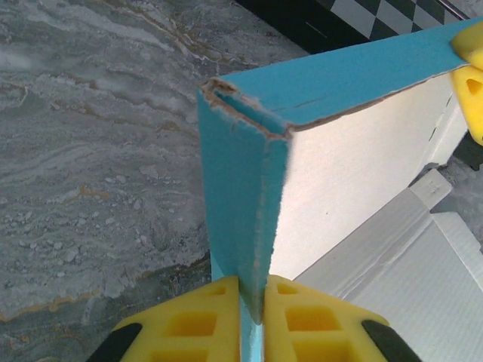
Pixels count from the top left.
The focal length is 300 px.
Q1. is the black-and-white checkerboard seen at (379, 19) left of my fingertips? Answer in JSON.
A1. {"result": false}

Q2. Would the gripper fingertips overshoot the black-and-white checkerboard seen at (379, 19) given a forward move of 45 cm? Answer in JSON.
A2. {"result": true}

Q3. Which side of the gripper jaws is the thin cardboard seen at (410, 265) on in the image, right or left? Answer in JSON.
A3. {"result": "right"}

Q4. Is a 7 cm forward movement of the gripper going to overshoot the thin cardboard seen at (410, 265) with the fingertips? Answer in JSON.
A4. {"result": false}

